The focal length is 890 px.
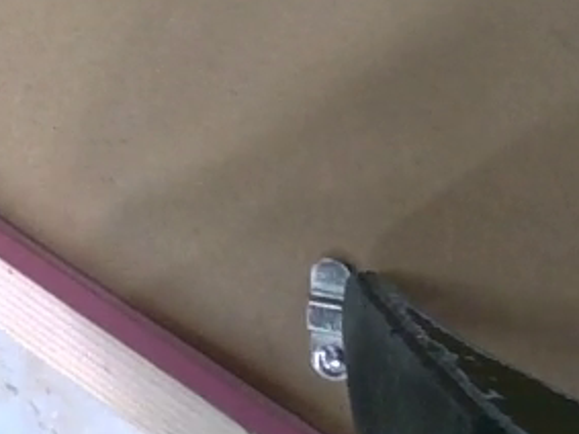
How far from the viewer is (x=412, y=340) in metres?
0.116

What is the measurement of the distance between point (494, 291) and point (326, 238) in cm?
2.8

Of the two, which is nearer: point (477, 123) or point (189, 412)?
point (477, 123)

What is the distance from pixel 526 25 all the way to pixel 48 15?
0.273 ft

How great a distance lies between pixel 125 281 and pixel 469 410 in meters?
0.090

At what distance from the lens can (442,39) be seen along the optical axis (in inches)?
5.27

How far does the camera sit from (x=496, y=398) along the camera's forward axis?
0.097 meters

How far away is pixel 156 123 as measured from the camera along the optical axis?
155 millimetres

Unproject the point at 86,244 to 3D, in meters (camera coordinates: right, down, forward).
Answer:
(-0.039, 0.005, 0.169)

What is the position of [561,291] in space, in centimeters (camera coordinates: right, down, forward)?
(4.1, 1.1, 14.3)

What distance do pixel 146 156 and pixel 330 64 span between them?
0.039 meters

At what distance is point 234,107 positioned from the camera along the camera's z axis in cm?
14.9

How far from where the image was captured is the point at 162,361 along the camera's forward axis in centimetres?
16.3

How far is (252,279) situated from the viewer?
159mm

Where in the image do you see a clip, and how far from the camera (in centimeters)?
(326, 316), 15.5 centimeters

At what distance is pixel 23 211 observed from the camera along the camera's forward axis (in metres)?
0.172
